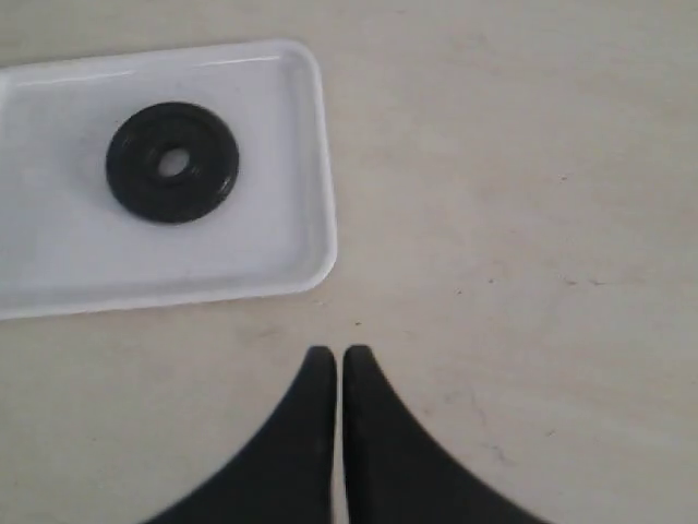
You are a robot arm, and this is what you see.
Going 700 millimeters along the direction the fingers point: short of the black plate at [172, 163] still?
no
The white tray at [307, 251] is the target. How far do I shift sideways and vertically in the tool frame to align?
left: 24 millimeters, down: 62 millimeters
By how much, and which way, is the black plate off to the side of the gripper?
left: 120 millimeters
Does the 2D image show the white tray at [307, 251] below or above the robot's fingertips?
above
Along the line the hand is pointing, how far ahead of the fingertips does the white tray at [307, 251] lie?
around 234 millimeters
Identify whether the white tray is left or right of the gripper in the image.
left
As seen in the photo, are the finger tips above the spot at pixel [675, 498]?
yes
